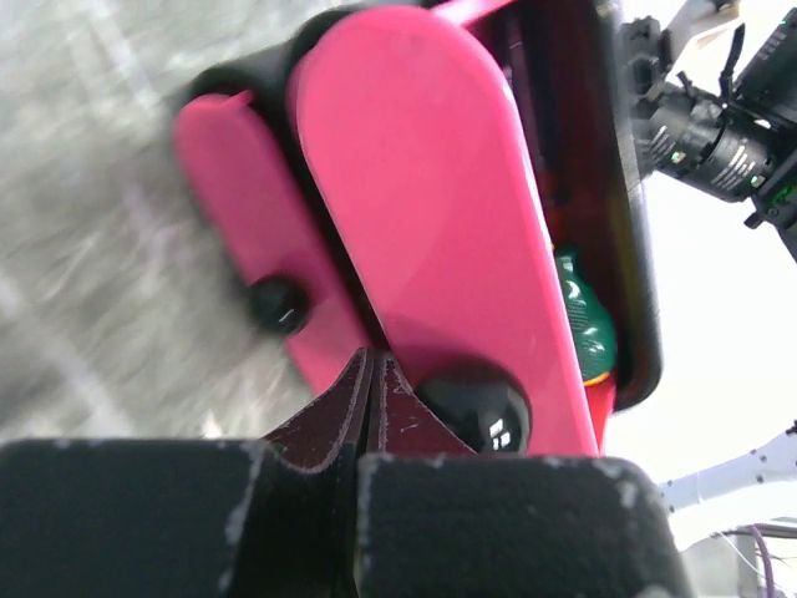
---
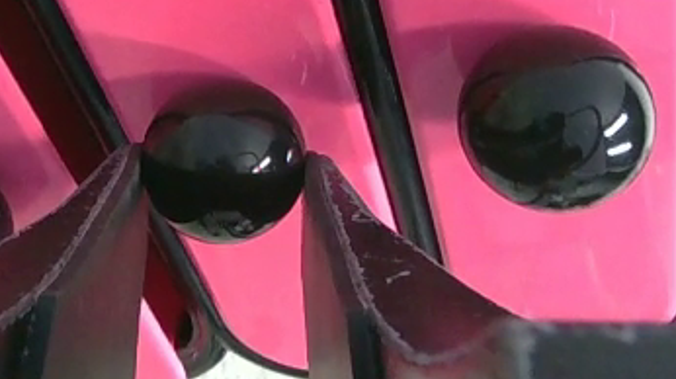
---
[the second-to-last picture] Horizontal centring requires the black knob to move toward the right.
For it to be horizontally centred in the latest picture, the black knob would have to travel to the left.
